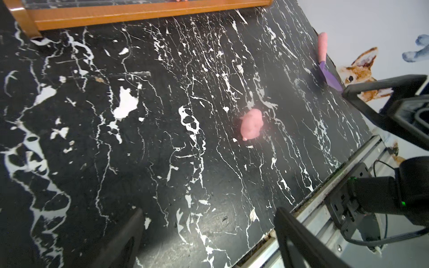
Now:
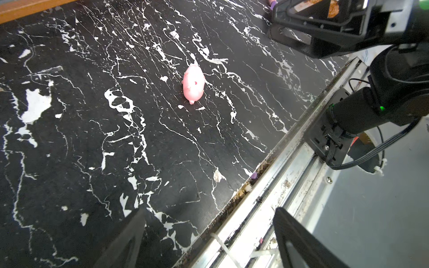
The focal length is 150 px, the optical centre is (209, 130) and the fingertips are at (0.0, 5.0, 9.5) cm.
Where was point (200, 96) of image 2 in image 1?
[254, 136]
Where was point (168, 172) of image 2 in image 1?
[216, 199]
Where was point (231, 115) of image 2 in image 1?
[272, 160]
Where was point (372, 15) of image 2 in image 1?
out of view
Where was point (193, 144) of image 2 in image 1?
[239, 179]
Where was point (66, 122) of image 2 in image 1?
[146, 127]
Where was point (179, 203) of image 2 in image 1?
[220, 232]
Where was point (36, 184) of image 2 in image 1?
[116, 178]
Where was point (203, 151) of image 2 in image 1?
[245, 188]
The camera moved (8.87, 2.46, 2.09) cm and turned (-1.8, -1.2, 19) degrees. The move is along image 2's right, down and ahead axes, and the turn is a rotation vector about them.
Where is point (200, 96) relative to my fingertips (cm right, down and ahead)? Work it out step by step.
In image 1: (254, 136)
Lens distortion: small
Corrected for the turn = (254, 136) rotated by (1.8, 1.2, -19) degrees = (256, 116)
Disparity in x = 256 - 200 = 56 px
Pixels from centre = 256 - 209 = 47 px
Depth = (focal length * move right - pixels from centre * move ahead) / disparity = (150 * 8.87 - 47 * 2.09) / 56 = (1330.5 - 98.23) / 56 = 1232.27 / 56 = 22.0 cm
Right of the camera ~ -1.4 cm
Down from the camera ~ -4.8 cm
Offset = (right, down, depth) - fingertips = (-1.4, -4.8, 22.0) - (0.0, 5.0, 9.5) = (-1.4, -9.8, 12.5) cm
Between the fingers? no
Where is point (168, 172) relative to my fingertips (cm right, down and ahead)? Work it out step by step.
In image 1: (216, 199)
Lens distortion: small
Corrected for the turn = (216, 199) rotated by (1.8, 1.2, -19) degrees = (240, 187)
Disparity in x = 240 - 168 = 72 px
Pixels from centre = 240 - 209 = 31 px
Depth = (focal length * move right - pixels from centre * move ahead) / disparity = (150 * 8.87 - 31 * 2.09) / 72 = (1330.5 - 64.79) / 72 = 1265.71 / 72 = 17.6 cm
Right of the camera ~ -4.9 cm
Down from the camera ~ 4.6 cm
Offset = (right, down, depth) - fingertips = (-4.9, 4.6, 17.6) - (0.0, 5.0, 9.5) = (-4.9, -0.4, 8.1) cm
Between the fingers? no
